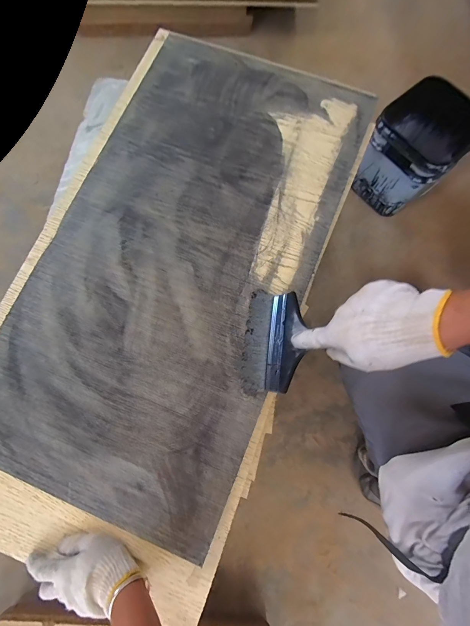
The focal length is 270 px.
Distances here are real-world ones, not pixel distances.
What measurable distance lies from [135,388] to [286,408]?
1.437 feet

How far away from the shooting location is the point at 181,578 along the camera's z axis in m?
0.373

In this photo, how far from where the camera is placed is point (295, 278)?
0.517 meters

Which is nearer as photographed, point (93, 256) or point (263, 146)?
point (93, 256)

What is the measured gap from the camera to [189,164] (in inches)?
22.37

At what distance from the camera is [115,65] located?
3.220ft

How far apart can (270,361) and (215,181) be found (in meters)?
0.365

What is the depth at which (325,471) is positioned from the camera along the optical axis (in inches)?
26.16

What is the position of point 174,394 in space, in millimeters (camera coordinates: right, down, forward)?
(-103, 142, 438)

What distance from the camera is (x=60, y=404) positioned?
41.8 cm

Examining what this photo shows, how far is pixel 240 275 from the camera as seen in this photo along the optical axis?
0.510 m

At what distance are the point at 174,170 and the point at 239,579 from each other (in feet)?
2.948

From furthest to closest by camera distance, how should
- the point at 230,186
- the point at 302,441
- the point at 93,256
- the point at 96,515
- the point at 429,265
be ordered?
1. the point at 429,265
2. the point at 302,441
3. the point at 230,186
4. the point at 93,256
5. the point at 96,515

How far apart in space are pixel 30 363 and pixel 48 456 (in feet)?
0.517

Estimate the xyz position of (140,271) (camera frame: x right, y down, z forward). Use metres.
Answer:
(-0.176, -0.070, 0.500)

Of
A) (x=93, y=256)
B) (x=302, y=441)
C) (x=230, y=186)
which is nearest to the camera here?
(x=93, y=256)

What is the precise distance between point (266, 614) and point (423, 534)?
1.449 feet

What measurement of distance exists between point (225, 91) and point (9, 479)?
0.834m

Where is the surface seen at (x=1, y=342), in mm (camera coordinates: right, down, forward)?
(-409, 55, 441)

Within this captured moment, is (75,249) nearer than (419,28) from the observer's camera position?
Yes

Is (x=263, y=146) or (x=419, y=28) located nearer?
(x=263, y=146)

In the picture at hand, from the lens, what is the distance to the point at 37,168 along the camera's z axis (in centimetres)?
88.4

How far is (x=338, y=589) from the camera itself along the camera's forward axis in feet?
1.875
